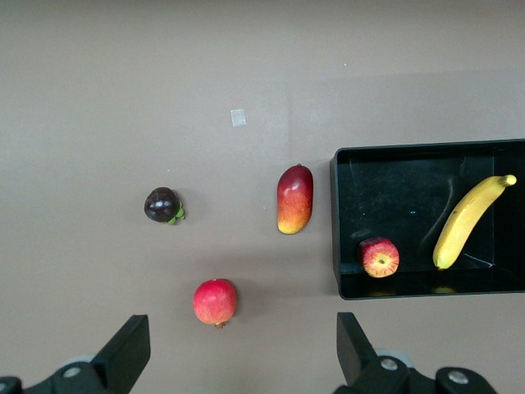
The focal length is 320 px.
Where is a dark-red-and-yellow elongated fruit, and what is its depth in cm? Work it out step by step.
Pixel: (295, 199)
Edge pixels: (294, 166), (294, 233)
Apparent size = 233 - 166 = 67 px
Real size ≈ 11.7 cm
Depth = focal length × real size / apparent size = 320 × 11.7 / 67 = 55.9 cm
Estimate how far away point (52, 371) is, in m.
0.637
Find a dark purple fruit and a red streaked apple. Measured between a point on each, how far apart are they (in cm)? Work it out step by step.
Dark purple fruit: pixel (162, 204), depth ≈ 54.9 cm
Red streaked apple: pixel (377, 257), depth ≈ 53.2 cm
Offset in the image plane ≈ 37.6 cm
Depth offset = 54.9 - 53.2 = 1.7 cm
Distance = √(offset in the image plane² + depth offset²) = √(37.6² + 1.7²) = 37.6 cm
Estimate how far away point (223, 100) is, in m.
0.583
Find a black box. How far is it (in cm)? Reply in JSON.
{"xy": [394, 193], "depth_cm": 58.7}
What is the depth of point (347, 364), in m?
0.132
